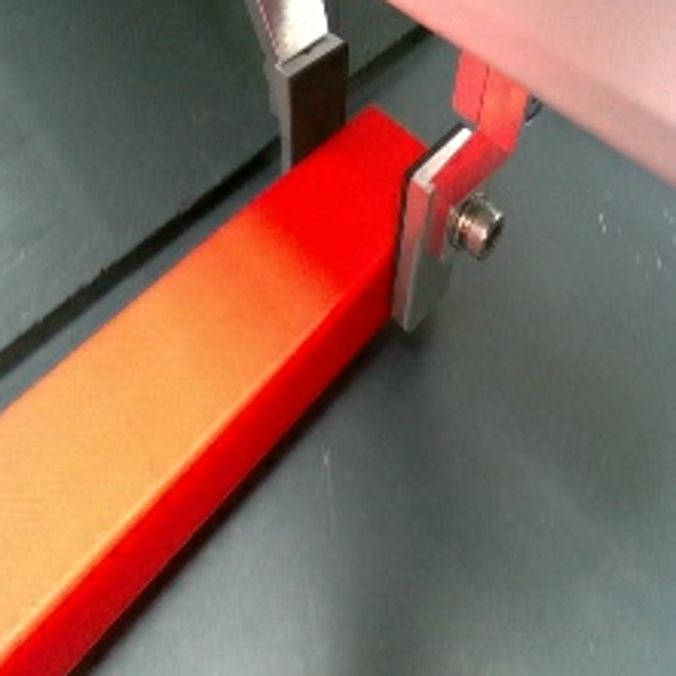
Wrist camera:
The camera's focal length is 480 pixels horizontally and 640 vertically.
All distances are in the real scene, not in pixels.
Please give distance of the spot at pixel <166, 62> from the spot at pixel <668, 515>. 188 mm.
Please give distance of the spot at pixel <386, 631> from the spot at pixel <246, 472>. 45 mm.
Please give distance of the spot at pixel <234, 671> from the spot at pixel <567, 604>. 81 mm.
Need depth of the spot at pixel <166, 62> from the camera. 169 mm.
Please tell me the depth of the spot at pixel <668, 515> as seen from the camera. 125 mm.
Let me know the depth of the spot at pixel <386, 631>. 114 mm.
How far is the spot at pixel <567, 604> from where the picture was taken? 116 mm.
